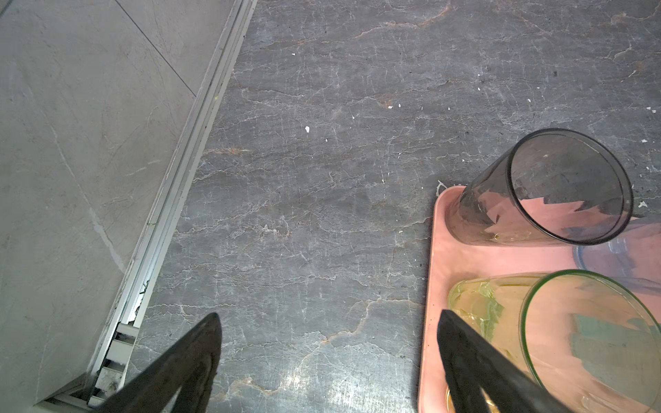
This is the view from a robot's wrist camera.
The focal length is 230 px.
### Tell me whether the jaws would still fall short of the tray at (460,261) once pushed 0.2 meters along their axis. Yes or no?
no

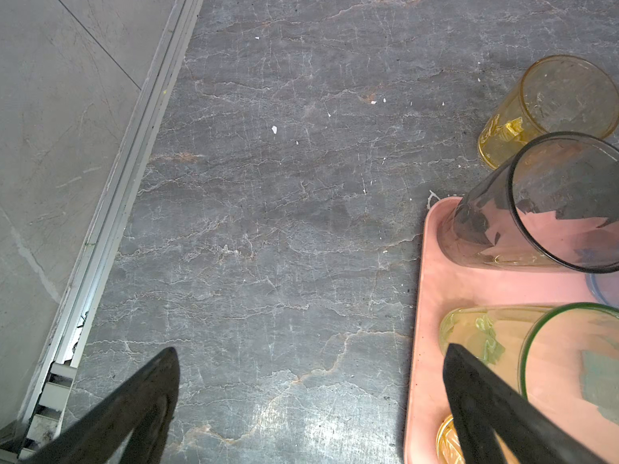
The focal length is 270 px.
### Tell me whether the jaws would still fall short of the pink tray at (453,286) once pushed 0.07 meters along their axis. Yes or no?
yes

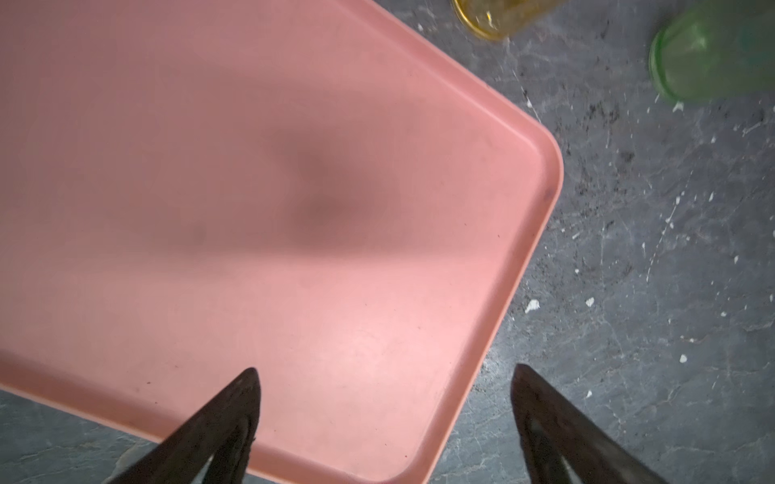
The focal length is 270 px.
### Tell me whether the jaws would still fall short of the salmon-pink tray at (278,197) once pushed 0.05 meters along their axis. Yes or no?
yes

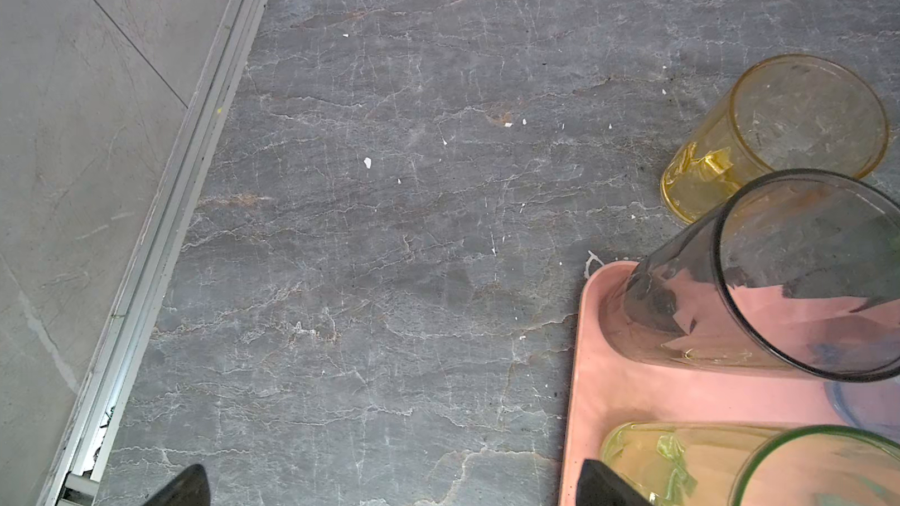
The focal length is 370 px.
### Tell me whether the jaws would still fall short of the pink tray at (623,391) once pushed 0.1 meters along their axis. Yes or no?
yes

